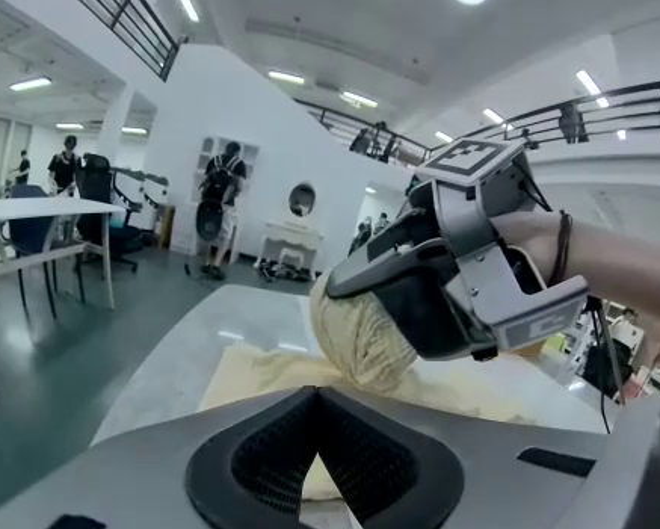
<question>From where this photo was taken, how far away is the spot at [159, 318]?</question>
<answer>143.3 cm</answer>
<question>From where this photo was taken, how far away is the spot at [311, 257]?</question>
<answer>375.6 cm</answer>
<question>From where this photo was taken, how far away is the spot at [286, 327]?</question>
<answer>43.1 cm</answer>
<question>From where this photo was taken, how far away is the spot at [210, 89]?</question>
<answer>308.7 cm</answer>
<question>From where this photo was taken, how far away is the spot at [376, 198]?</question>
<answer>646.8 cm</answer>
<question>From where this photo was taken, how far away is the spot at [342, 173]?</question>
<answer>394.3 cm</answer>
